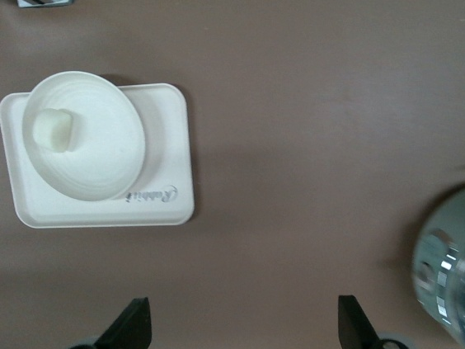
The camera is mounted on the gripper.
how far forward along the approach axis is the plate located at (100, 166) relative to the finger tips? roughly 36.4 cm
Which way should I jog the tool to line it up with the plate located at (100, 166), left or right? left
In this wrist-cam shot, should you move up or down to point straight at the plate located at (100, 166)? up
